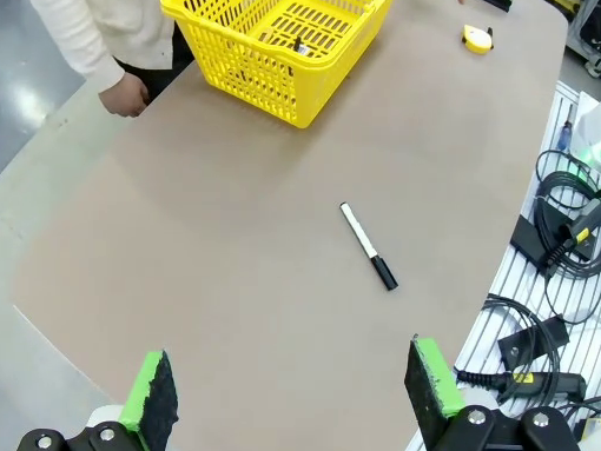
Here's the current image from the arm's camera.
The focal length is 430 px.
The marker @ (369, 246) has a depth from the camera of 56.9 cm.
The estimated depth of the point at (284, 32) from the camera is 71.8 cm.
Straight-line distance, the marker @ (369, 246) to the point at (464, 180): 19.8 cm.
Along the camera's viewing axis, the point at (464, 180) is 62.6 cm out.
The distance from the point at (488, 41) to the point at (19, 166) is 182.7 cm.
